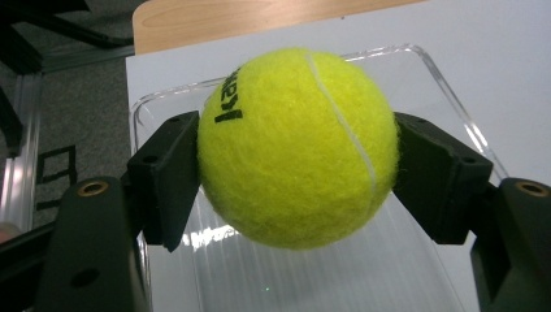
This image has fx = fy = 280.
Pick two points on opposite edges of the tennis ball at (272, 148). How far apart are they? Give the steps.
Actual size ≈ 6.4 cm
Opposite edges: (198, 148), (397, 148)
Size in pixels = 397 − 198 = 199 px
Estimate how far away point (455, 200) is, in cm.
7.8
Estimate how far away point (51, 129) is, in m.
1.005
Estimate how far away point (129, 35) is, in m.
1.216
